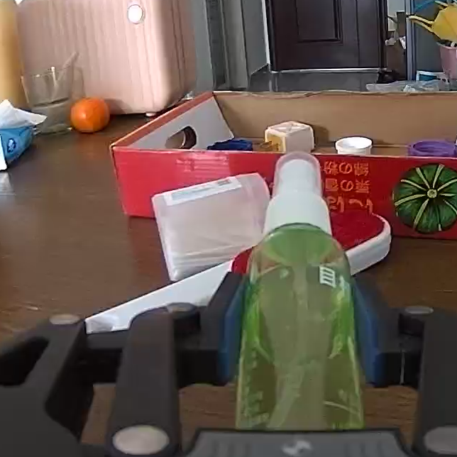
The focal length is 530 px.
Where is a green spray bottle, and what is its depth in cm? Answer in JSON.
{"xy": [301, 309], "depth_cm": 11.4}
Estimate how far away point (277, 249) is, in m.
0.13
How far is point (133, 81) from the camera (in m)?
0.82
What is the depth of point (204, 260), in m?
0.36
